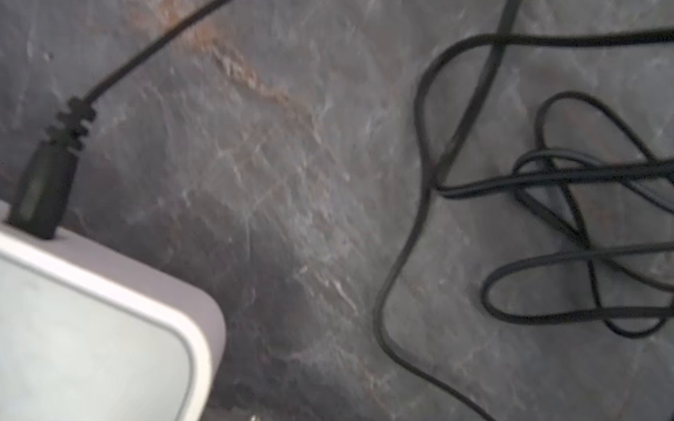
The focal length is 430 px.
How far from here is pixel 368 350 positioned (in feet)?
0.36

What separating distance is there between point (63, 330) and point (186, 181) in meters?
0.04

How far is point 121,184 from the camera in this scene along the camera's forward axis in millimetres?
99

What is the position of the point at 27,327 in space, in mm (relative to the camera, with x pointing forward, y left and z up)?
(65, 50, -18)

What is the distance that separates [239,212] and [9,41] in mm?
64

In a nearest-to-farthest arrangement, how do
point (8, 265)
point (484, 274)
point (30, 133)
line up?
point (8, 265)
point (30, 133)
point (484, 274)

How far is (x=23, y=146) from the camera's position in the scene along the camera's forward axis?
95mm

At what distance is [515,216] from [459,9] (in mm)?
53

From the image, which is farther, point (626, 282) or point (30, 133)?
point (626, 282)

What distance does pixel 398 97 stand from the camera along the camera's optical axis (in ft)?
0.38

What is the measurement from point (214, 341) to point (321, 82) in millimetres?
66

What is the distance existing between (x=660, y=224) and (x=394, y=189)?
0.08 meters

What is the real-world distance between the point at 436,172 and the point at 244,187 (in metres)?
0.05

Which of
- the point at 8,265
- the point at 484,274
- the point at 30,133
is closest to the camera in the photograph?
the point at 8,265

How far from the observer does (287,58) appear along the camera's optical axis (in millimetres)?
111

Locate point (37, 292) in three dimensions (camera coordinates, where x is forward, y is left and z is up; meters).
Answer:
(0.065, 0.049, -0.012)

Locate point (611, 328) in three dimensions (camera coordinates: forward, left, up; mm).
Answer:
(124, -75, -31)

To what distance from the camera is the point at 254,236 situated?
105mm

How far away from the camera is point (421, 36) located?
11.9 centimetres

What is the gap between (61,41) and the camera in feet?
0.33

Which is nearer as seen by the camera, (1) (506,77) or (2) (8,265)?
(2) (8,265)

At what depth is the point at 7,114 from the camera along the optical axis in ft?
0.31
